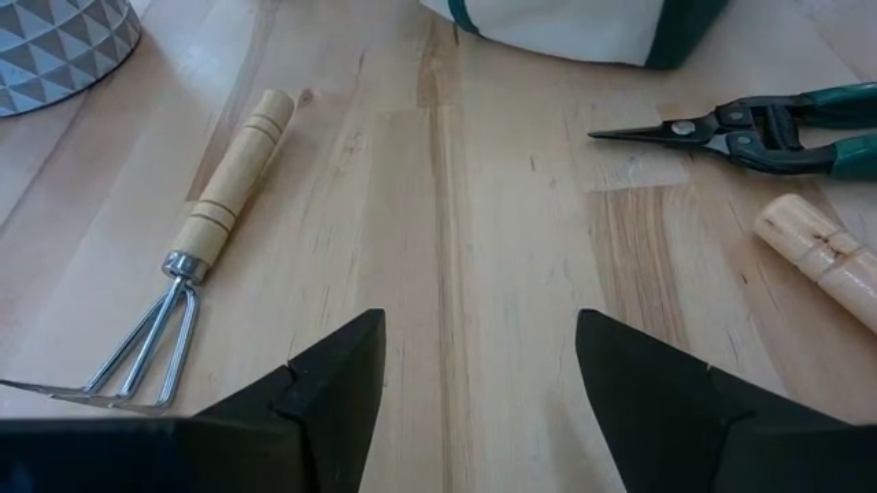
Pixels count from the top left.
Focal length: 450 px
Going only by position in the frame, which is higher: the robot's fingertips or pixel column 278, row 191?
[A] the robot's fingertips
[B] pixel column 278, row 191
[B] pixel column 278, row 191
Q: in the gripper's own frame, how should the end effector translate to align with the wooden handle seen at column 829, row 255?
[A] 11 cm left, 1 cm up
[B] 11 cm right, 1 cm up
[B] 11 cm right, 1 cm up
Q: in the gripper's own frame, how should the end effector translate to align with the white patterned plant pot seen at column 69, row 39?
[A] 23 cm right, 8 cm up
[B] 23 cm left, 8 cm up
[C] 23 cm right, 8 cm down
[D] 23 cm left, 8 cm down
[B] 23 cm left, 8 cm up
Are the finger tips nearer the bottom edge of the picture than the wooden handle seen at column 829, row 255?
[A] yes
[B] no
[A] yes
